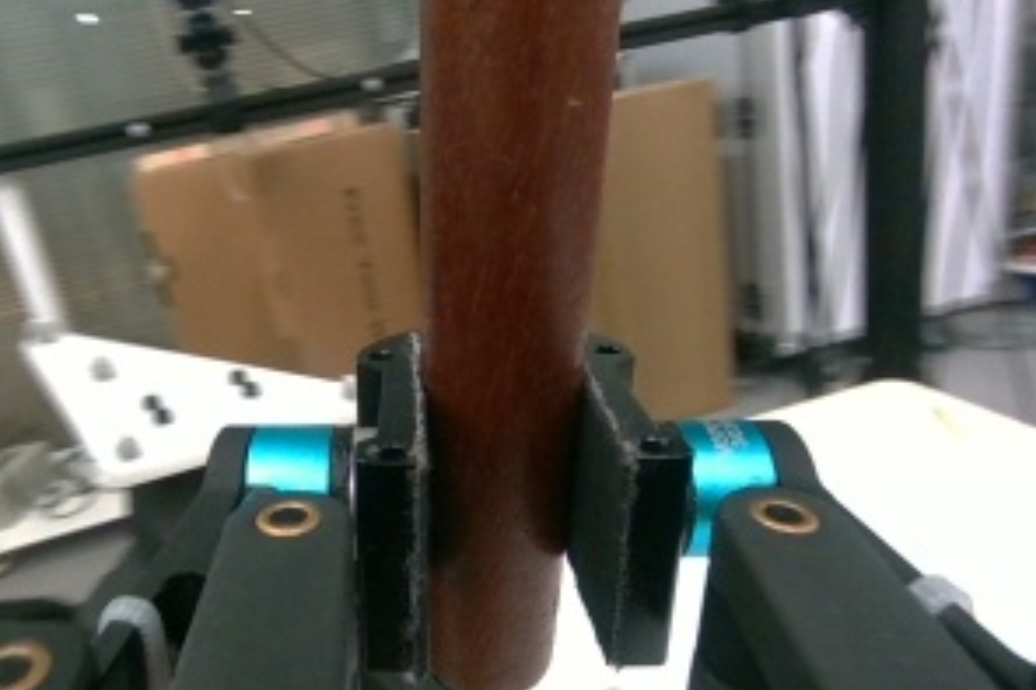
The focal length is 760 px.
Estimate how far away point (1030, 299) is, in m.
2.532
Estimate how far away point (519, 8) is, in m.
0.069
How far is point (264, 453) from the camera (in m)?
0.086
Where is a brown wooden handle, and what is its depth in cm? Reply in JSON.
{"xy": [519, 5], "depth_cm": 6.9}
